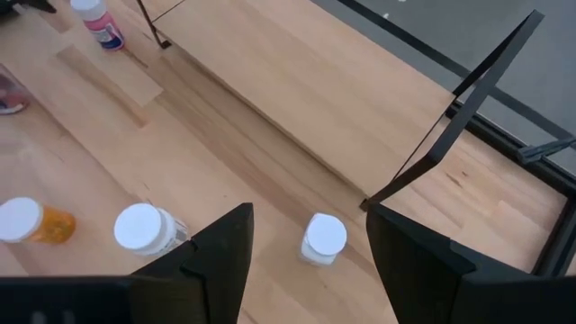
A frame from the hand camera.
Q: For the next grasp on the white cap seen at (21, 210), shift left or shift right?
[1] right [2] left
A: 2
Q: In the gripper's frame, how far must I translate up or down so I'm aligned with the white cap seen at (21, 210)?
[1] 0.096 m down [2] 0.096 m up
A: 1
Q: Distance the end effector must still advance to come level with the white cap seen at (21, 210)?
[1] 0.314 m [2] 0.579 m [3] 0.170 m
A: 3
